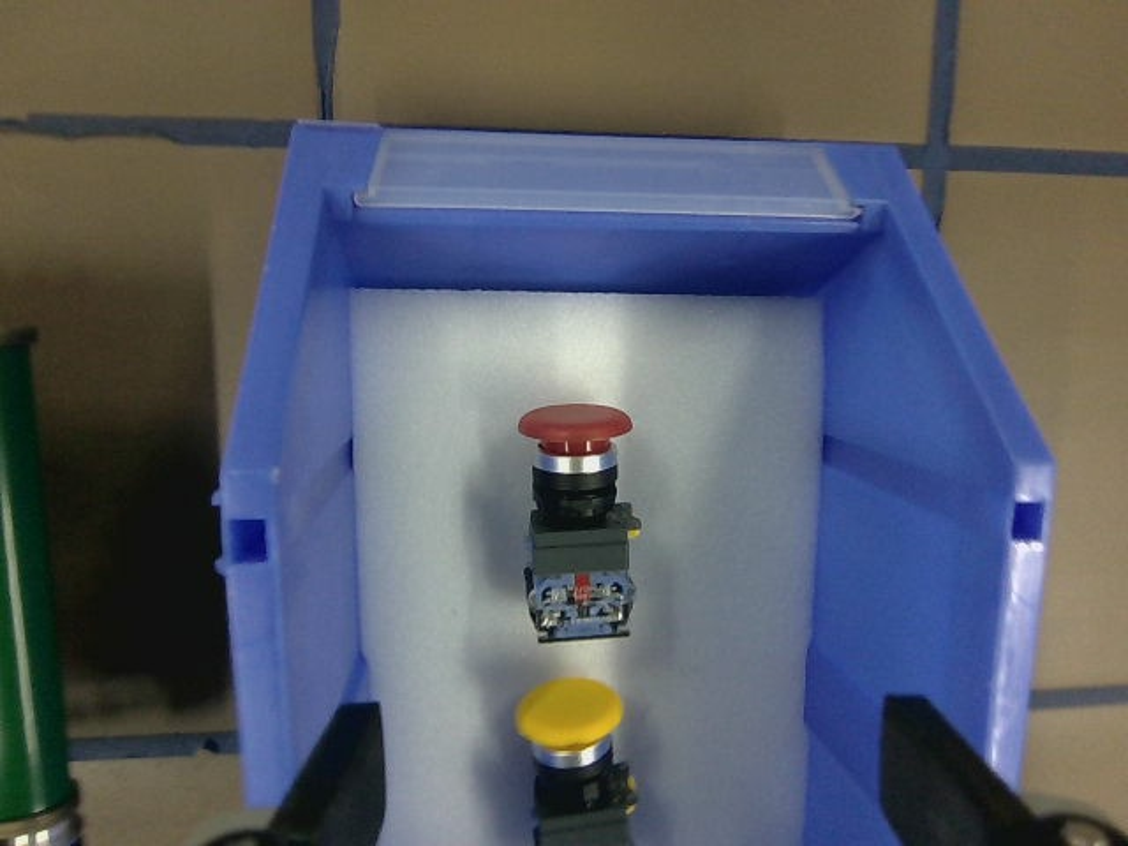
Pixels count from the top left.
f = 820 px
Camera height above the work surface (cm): 33
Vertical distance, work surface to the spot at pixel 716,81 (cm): 0
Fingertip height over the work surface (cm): 18
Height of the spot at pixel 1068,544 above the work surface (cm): 0
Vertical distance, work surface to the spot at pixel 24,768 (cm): 7
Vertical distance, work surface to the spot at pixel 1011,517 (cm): 13
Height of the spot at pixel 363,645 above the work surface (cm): 3
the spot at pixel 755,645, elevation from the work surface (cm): 3
